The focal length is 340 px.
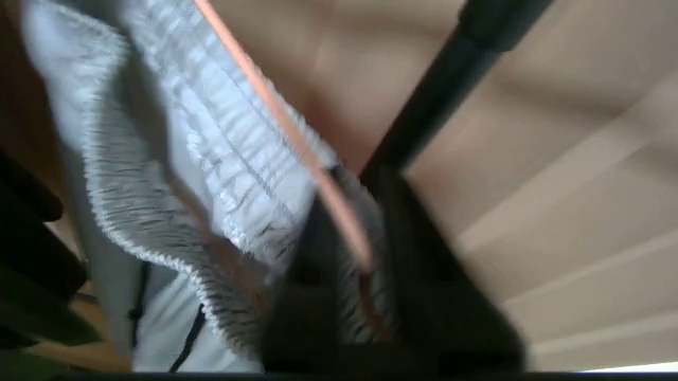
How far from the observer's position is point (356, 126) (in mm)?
403

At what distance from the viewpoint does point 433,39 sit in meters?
0.31

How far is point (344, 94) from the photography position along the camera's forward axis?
369 mm

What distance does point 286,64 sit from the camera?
357 mm

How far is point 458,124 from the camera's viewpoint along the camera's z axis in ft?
1.31

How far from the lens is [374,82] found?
0.35 m

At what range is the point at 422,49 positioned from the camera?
317 millimetres
